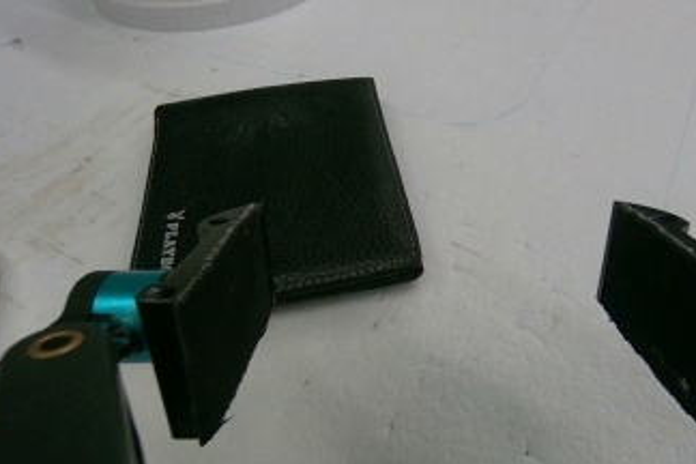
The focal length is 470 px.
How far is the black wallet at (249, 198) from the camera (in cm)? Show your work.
Physical size ≈ 9.2 cm
Endpoints: (143, 215), (398, 176)
Size in pixels = √((398 − 143)² + (215 − 176)²) = 258 px
Depth = focal length × physical size ÷ size in pixels = 470 × 9.2 ÷ 258 = 16.8 cm
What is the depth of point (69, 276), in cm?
16.8
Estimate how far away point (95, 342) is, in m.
0.07
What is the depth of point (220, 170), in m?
0.18
